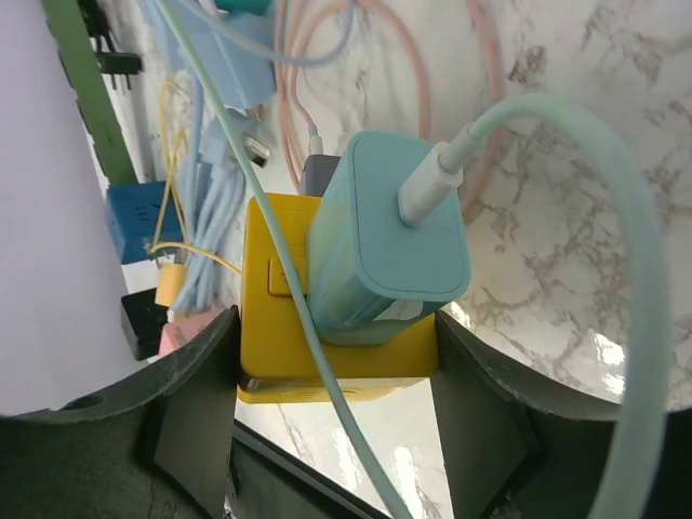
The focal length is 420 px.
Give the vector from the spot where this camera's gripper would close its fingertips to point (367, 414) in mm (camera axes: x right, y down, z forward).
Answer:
(16, 73, 107)

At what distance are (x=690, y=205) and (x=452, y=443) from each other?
91mm

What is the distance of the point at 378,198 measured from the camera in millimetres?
93

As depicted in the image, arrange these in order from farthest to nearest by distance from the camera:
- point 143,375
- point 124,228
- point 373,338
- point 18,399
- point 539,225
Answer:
point 18,399, point 124,228, point 539,225, point 373,338, point 143,375

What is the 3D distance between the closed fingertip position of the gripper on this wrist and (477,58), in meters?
0.10

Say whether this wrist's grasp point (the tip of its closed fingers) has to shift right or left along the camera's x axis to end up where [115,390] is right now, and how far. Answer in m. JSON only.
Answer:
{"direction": "left", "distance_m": 0.043}

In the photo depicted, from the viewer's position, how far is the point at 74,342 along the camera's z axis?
0.73 m

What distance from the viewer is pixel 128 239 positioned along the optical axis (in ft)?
1.29

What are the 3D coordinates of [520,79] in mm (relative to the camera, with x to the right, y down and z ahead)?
(59, -60, 140)

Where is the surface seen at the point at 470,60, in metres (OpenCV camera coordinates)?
(0.046, -0.072, 0.152)

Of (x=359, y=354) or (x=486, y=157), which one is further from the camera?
(x=486, y=157)

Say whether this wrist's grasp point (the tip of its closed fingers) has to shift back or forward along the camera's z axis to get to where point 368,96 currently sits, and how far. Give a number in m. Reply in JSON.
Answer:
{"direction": "forward", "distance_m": 0.045}

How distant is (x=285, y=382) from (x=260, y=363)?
11 mm

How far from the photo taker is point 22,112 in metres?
0.69

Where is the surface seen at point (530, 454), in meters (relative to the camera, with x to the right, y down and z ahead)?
(0.029, 0.030, 0.065)

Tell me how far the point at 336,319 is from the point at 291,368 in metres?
0.02

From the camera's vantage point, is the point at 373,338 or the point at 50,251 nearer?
the point at 373,338

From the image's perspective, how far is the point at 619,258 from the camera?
5.09 inches

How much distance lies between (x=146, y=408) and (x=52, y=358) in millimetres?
806

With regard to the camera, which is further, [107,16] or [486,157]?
[107,16]

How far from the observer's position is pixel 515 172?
14.9cm

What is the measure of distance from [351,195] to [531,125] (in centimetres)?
8.4

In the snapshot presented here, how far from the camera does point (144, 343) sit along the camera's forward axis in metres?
0.47

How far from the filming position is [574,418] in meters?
0.05

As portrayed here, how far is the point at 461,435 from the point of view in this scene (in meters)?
0.10

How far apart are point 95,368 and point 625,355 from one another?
835 millimetres

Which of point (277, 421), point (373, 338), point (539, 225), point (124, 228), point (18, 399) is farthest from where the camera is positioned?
point (18, 399)
